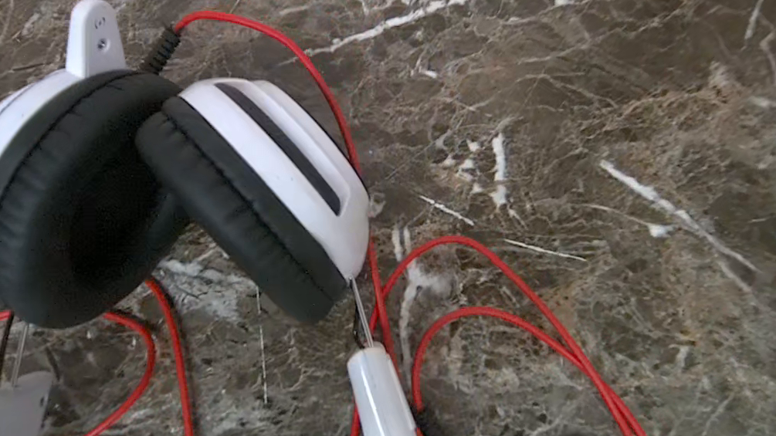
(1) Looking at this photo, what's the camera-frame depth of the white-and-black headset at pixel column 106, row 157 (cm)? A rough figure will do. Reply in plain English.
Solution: The camera sees the white-and-black headset at pixel column 106, row 157 at a depth of 19 cm.
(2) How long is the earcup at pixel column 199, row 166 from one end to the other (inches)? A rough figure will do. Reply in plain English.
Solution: The maximum extent of the earcup at pixel column 199, row 166 is roughly 3 in.
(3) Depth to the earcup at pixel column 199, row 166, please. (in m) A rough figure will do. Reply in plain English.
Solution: From the lens, the earcup at pixel column 199, row 166 is about 0.17 m away.
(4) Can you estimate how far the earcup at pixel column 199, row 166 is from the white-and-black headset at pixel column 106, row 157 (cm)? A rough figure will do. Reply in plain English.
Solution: From the white-and-black headset at pixel column 106, row 157 to the earcup at pixel column 199, row 166 it is 5 cm.
